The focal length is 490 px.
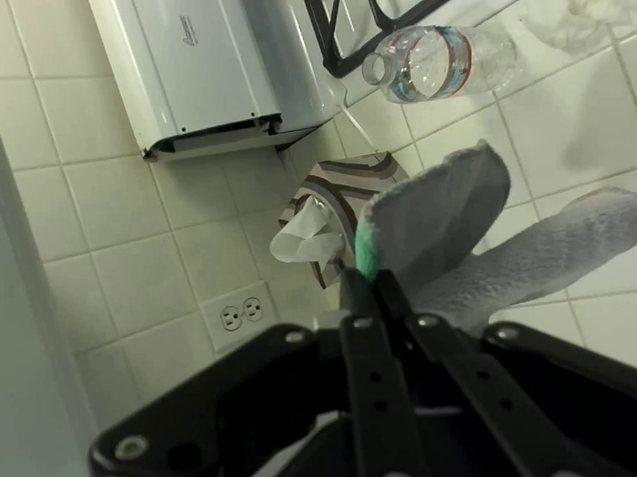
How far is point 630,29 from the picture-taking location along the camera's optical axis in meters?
0.442

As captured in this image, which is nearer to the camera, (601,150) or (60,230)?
(601,150)

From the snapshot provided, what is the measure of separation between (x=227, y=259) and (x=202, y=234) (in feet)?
0.170

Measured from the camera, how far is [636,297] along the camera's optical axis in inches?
19.23

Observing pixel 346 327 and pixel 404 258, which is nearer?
pixel 346 327

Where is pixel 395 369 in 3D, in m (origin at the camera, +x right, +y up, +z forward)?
(0.016, -0.027, 0.101)

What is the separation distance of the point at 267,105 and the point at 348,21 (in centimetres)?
16.1

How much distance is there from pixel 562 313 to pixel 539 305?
23 mm

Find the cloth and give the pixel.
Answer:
(446, 206)

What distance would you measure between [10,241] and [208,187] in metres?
0.453

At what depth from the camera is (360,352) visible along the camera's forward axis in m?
0.110

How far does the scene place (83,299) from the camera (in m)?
0.559

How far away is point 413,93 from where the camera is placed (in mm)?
429

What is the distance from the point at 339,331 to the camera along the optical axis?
128 mm

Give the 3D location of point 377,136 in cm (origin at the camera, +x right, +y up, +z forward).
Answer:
(7.7, 13.7, 65.9)

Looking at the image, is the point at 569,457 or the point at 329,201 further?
the point at 329,201

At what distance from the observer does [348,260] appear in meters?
0.559

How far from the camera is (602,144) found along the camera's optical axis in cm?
47.7
